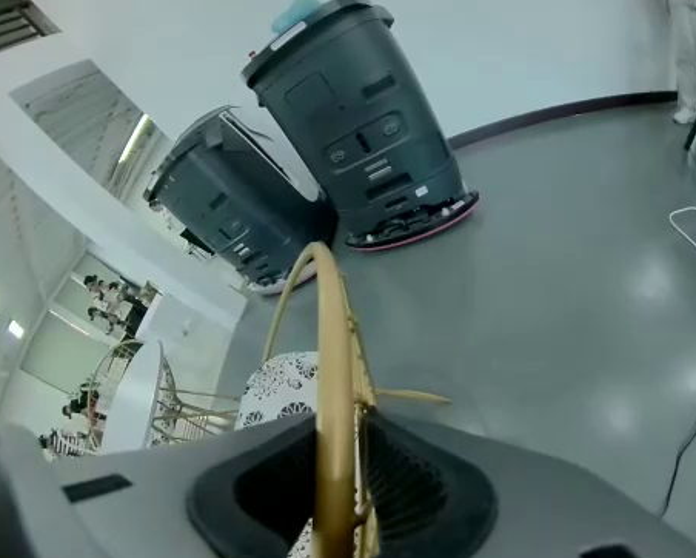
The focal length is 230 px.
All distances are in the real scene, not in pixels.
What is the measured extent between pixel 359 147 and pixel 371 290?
0.63 metres

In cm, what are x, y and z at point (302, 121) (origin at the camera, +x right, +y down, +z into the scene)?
(-17.5, -61.1, 81.3)

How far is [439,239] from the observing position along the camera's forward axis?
106.5 cm

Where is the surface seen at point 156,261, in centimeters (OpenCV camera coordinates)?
(-122.2, -13.6, 125.9)

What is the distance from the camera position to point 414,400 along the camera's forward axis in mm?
691

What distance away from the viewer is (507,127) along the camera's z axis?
130.0 cm

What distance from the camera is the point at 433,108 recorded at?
1319 mm

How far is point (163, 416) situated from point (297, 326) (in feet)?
2.66

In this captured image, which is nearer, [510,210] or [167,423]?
[167,423]

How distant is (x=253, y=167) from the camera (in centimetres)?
116.0

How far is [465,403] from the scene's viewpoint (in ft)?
1.97

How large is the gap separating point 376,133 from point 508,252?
691 millimetres

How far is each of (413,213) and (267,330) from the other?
1.09m

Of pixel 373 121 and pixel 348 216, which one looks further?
pixel 348 216

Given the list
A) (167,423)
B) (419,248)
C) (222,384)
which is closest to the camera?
(167,423)

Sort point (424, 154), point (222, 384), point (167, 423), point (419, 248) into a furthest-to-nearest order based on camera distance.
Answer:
point (222, 384)
point (419, 248)
point (424, 154)
point (167, 423)

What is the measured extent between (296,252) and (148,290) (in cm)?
481.4

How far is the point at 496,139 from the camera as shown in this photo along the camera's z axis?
1313 millimetres

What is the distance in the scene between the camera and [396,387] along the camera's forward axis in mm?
763

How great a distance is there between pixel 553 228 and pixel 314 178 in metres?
1.06

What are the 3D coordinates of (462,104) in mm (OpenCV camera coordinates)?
(735, -1161, 1258)

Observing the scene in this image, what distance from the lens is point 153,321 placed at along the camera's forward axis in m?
2.80

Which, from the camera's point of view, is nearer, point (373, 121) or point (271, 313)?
point (373, 121)
